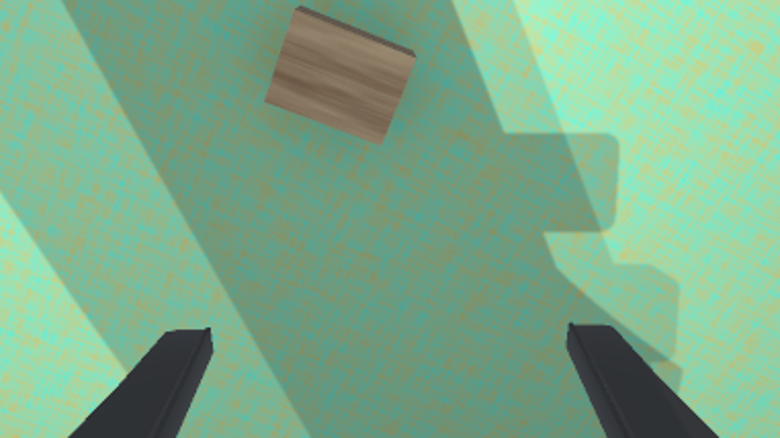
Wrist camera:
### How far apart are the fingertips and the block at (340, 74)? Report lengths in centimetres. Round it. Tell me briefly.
The straight-line distance between the gripper tips and the block at (340, 74) is 12 cm.

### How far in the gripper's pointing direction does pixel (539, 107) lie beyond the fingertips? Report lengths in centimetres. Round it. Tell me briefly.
Pixel (539, 107) lies ahead of the gripper tips, along the gripper axis, by 13 cm.

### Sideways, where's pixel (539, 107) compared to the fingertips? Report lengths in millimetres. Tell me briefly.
The side offset from the fingertips to pixel (539, 107) works out to 57 mm right.

